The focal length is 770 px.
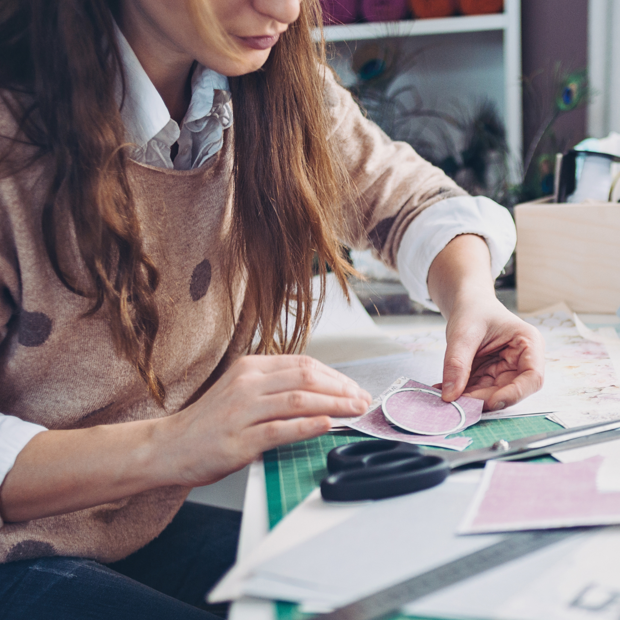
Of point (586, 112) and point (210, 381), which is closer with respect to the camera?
point (210, 381)

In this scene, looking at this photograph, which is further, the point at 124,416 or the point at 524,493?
the point at 124,416

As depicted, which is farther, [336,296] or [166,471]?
[336,296]

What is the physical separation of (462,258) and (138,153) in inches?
15.1

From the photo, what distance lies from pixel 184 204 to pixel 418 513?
43 centimetres

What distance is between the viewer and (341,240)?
98 cm

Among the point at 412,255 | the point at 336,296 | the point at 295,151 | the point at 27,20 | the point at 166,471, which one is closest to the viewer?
the point at 166,471

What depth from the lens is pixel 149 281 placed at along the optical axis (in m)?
0.71

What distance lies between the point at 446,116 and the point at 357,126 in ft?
2.20

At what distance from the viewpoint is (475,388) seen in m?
0.72

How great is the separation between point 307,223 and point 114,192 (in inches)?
9.2

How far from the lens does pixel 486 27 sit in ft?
4.73

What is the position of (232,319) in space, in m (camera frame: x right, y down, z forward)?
(-0.09, 0.01, 0.86)

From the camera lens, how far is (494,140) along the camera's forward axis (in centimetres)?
153

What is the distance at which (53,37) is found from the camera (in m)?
0.64

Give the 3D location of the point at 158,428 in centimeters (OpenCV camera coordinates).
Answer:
(-11, 9, 57)

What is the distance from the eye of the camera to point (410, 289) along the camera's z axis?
1.00 metres

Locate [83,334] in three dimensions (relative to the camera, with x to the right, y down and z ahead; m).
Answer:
(-0.21, 0.02, 0.70)

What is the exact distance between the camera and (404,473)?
49cm

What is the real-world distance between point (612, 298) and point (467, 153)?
1.99 feet

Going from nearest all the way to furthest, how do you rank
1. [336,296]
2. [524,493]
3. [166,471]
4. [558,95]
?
[524,493], [166,471], [336,296], [558,95]

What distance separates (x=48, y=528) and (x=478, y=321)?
1.46 ft

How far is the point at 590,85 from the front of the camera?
1.51 meters
